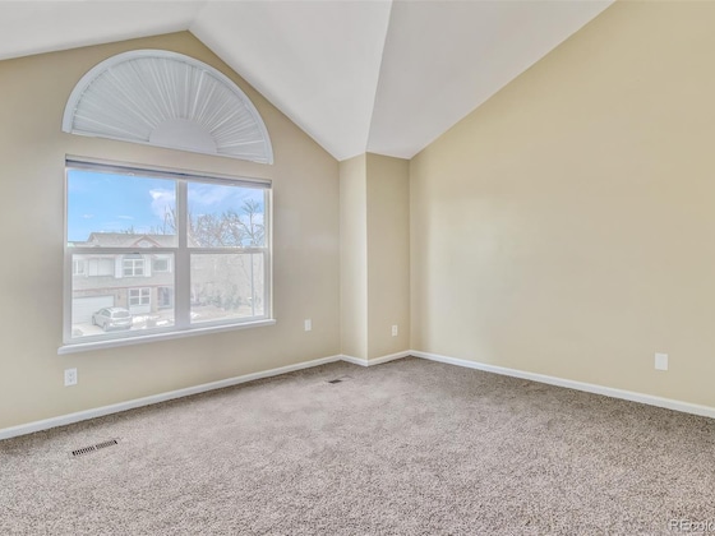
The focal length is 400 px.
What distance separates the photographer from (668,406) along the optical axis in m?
3.04

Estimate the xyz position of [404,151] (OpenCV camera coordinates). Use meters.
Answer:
(0.51, -1.30, 4.47)

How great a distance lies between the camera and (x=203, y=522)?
1723 millimetres

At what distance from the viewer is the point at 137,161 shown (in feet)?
10.3

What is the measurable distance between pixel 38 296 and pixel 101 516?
1.67 m

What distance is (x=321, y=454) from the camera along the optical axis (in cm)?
234

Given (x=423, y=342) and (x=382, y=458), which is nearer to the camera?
(x=382, y=458)

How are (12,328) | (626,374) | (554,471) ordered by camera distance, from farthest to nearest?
(626,374)
(12,328)
(554,471)

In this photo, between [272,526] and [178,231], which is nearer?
[272,526]

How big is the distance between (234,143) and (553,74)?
2.89 m

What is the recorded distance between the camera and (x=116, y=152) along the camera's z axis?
3.03 meters

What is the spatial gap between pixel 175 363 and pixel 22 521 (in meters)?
1.65

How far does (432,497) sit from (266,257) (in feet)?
8.92

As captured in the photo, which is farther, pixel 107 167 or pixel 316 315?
pixel 316 315

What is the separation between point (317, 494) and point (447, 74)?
10.8ft

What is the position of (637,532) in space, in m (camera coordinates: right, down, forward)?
(1.14, 1.08, 1.68)

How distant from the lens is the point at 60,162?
2.78 metres

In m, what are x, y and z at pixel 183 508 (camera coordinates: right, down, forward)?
(-0.81, 1.11, 1.82)

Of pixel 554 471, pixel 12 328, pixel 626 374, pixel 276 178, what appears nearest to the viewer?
pixel 554 471

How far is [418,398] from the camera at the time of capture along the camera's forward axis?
3.28 metres

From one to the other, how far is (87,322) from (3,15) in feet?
6.44

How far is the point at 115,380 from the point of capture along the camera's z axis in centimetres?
302

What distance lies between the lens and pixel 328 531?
5.49 ft
